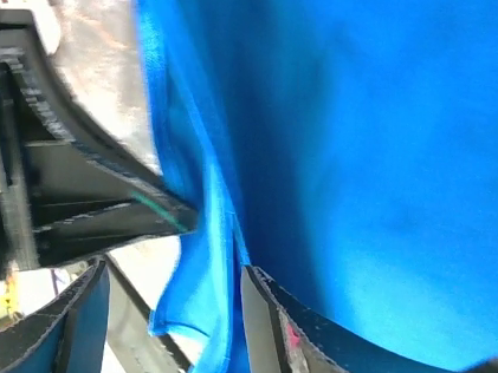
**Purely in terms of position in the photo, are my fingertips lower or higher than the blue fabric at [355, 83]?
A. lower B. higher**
A.

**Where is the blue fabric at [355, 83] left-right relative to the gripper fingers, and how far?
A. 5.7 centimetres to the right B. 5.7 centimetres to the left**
A.

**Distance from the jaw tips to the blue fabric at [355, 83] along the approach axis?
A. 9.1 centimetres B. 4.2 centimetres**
B.

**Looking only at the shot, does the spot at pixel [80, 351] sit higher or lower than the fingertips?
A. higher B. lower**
B.

